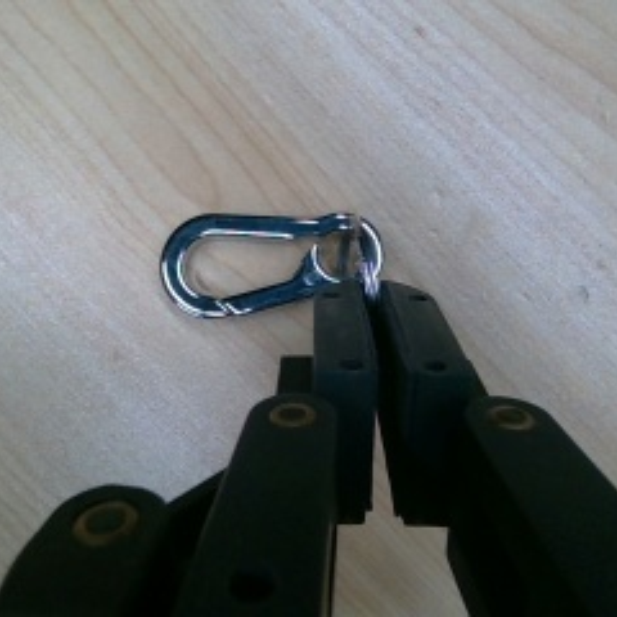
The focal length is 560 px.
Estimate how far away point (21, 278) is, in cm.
12.4
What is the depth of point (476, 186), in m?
0.129
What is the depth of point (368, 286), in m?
0.113
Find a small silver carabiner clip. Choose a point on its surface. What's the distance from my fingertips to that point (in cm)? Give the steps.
Where the fingertips would meet: at (367, 340), depth ≈ 11.2 cm
Small silver carabiner clip: at (212, 224), depth ≈ 12.5 cm
Forward = object depth - fingertip depth = 12.5 - 11.2 = 1.3 cm
Right of the fingertips ≈ -3.4 cm
Down from the fingertips ≈ -2.5 cm
Total distance = sqrt(forward^2 + right^2 + down^2) = sqrt(1.3^2 + (-3.4)^2 + (-2.5)^2) = 4.4 cm
